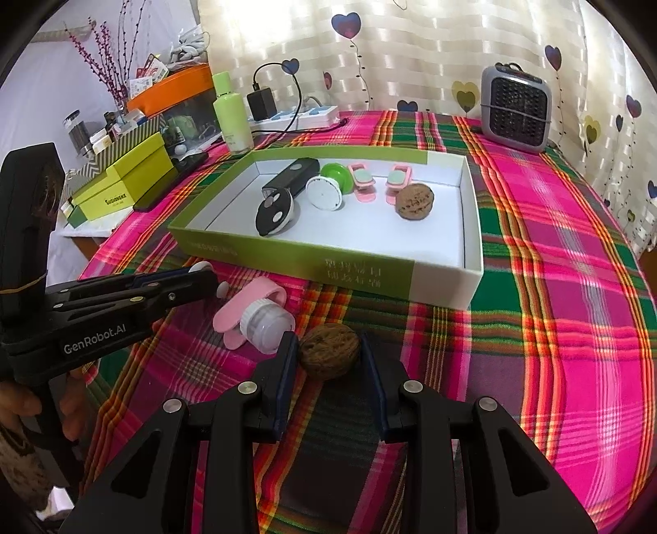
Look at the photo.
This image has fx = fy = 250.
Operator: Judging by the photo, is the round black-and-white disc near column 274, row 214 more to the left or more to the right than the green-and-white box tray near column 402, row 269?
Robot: left
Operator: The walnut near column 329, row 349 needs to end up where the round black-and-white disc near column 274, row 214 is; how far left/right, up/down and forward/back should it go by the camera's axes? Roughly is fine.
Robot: 4 cm left; 8 cm up; 9 cm forward
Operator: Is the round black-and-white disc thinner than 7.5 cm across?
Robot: yes
